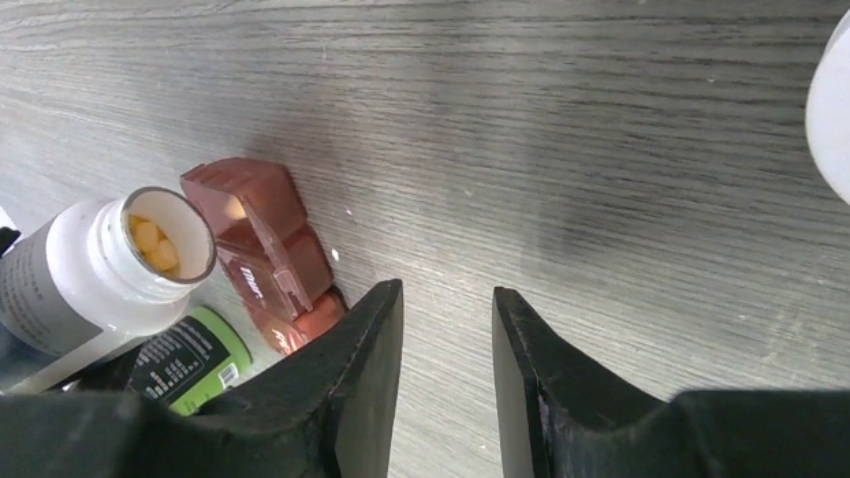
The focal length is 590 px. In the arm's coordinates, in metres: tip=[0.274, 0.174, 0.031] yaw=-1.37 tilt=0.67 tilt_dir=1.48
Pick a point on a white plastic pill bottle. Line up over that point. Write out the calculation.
White plastic pill bottle: at (74, 299)
Where the gripper would land: (489, 252)
Offset right in the picture ≈ -0.098 m
Offset up in the picture ≈ -0.019 m
Picture right, in the arm's axes = (cos(yaw), sin(yaw)) = (cos(-1.37), sin(-1.37)) = (0.199, -0.980)
Picture up, in the arm's axes = (-sin(yaw), cos(yaw)) = (0.980, 0.199)
Move = offset right × picture right + offset up × picture up = -0.098 × (0.199, -0.980) + (-0.019) × (0.980, 0.199) = (-0.038, 0.092) m
Target = tip + move = (0.274, 0.174) + (-0.038, 0.092) = (0.236, 0.266) m
Length of the move = √((-0.038)² + 0.092²) = 0.100 m
Lined up already (within 0.02 m)? 0.100 ≥ 0.02, so no
